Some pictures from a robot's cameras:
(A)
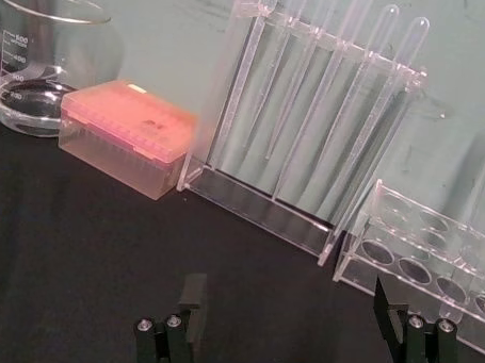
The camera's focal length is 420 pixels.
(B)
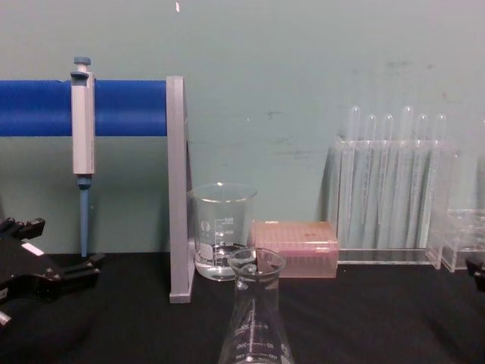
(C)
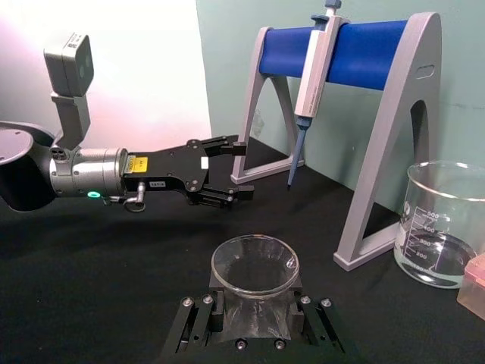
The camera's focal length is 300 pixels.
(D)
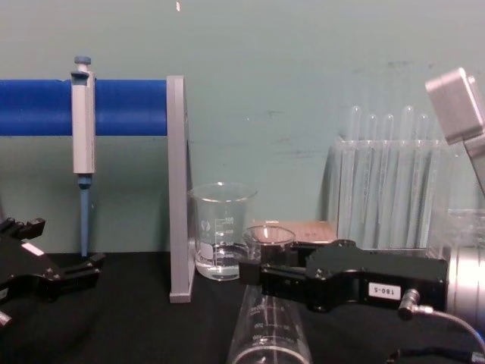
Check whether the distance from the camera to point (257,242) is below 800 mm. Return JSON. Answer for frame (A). {"result": true}
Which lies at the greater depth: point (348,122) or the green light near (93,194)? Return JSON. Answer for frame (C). {"result": "point (348,122)"}
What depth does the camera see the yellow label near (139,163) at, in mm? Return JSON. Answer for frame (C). {"result_mm": 346}
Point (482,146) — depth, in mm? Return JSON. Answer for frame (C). {"result_mm": 338}
